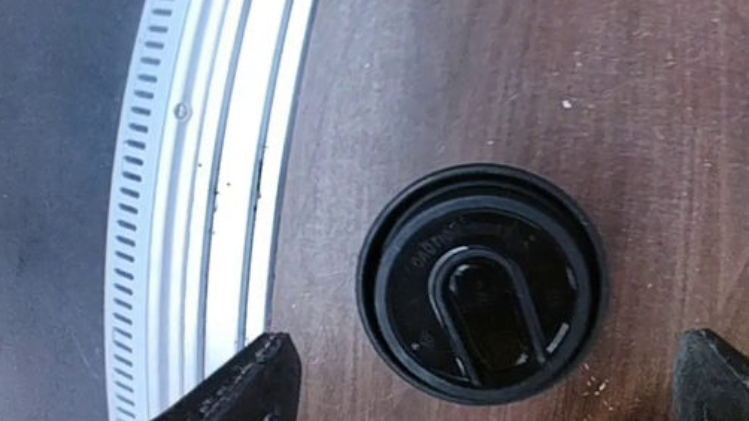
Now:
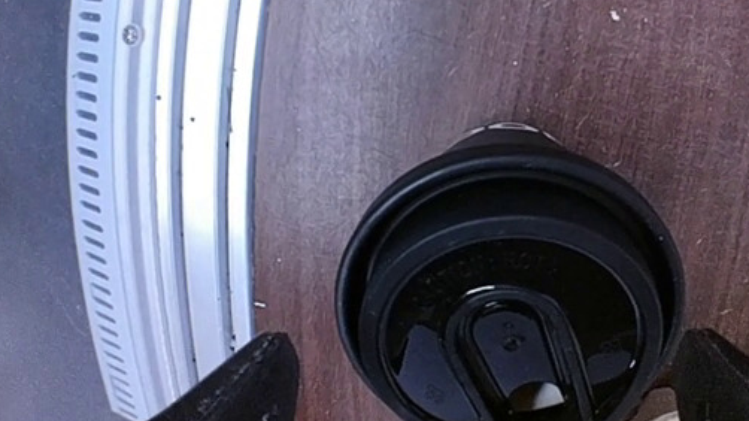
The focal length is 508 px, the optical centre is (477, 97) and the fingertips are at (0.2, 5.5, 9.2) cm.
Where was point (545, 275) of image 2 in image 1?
[506, 240]
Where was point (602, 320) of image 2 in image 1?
[548, 280]
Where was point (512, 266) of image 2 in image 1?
[483, 232]
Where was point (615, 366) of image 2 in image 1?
[561, 328]
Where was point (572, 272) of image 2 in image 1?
[526, 240]
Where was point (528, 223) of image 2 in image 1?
[494, 201]
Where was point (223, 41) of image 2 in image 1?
[260, 120]
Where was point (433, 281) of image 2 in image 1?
[427, 244]
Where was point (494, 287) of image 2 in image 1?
[469, 247]
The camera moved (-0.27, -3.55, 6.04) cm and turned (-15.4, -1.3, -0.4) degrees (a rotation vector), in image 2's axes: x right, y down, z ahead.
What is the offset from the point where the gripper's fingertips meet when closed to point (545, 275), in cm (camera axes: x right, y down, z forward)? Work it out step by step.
Same point in image 1: (506, 240)
Lens distortion: small
Without the rotation = (506, 240) rotated by (15.4, 1.3, 0.4) degrees = (516, 100)
Shift in y = 100 - 275 = -175 px
Pixels from centre = 100 - 97 = 3 px
Depth = (focal length * move down - pixels from centre * move ahead) / shift = (508 * (-3.55) - 3 * 6.04) / (-175) = (-1803.4 - 18.12) / (-175) = -1821.52 / (-175) = 10.4 cm
Right of the camera ~ 1.5 cm
Down from the camera ~ 3.8 cm
From the fingertips = (right, down, depth) - fingertips = (1.5, 3.8, 10.4) - (0.2, 5.5, 9.2) = (1.3, -1.7, 1.2) cm
Between the fingers? no
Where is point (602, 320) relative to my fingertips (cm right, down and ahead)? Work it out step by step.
Same point in image 1: (548, 280)
Lens distortion: large, but it mostly cancels out here
Without the rotation = (548, 280) rotated by (15.4, 1.3, 0.4) degrees = (555, 137)
Shift in y = 137 - 320 = -183 px
Pixels from centre = 137 - 97 = 40 px
Depth = (focal length * move down - pixels from centre * move ahead) / shift = (508 * (-3.55) - 40 * 6.04) / (-183) = (-1803.4 - 241.6) / (-183) = -2045 / (-183) = 11.2 cm
Right of the camera ~ 3.0 cm
Down from the camera ~ 5.3 cm
From the fingertips = (right, down, depth) - fingertips = (3.0, 5.3, 11.2) - (0.2, 5.5, 9.2) = (2.8, -0.2, 2.0) cm
Between the fingers? no
